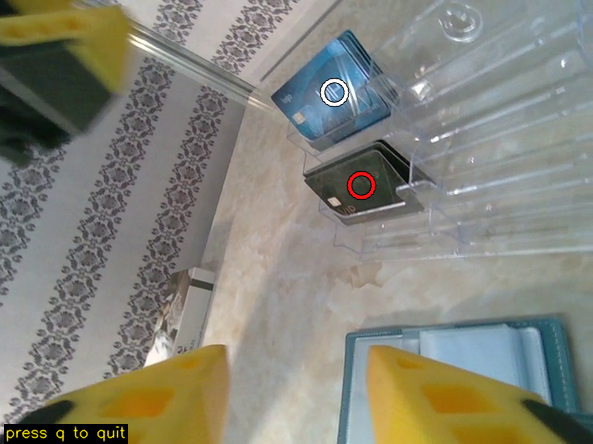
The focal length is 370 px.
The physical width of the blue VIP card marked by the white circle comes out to 6 cm.
